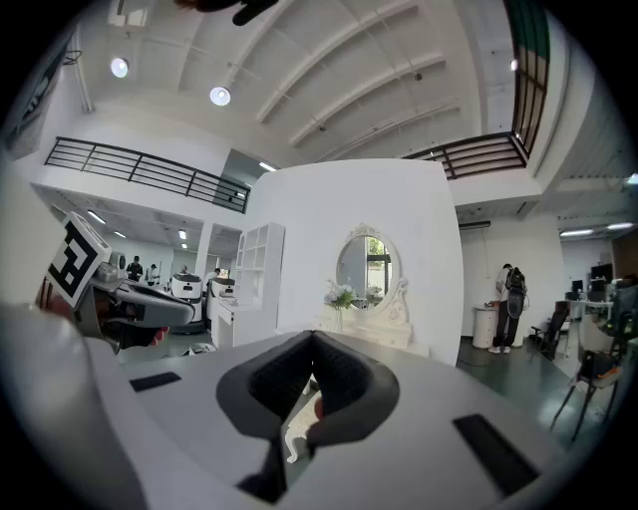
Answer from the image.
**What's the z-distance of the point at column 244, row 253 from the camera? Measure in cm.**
230 centimetres

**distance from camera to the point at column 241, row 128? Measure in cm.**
353 centimetres

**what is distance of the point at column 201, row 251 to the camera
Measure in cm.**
292 centimetres

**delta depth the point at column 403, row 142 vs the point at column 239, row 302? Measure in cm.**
200 centimetres

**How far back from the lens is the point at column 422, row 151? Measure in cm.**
241 centimetres

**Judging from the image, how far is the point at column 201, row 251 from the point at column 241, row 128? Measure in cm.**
387 centimetres

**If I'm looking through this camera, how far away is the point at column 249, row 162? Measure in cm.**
430 centimetres

